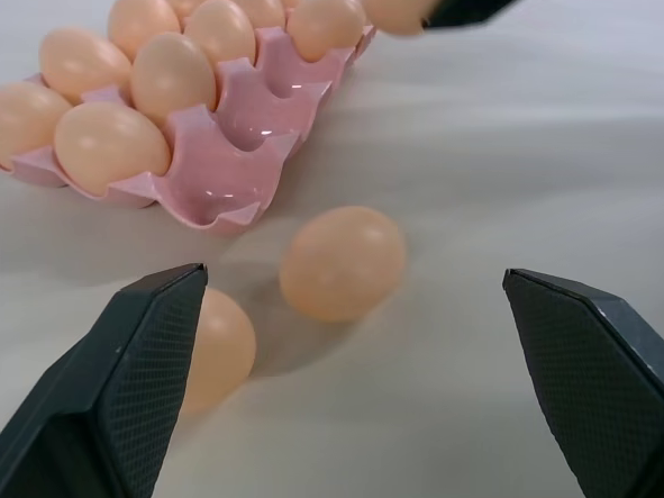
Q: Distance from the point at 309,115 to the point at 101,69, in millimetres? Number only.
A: 96
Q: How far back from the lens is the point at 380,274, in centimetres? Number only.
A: 13.9
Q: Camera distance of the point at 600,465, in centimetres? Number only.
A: 6.8
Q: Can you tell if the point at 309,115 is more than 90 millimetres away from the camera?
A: Yes.
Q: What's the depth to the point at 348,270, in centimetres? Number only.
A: 13.5
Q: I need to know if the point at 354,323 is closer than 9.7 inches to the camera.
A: Yes.
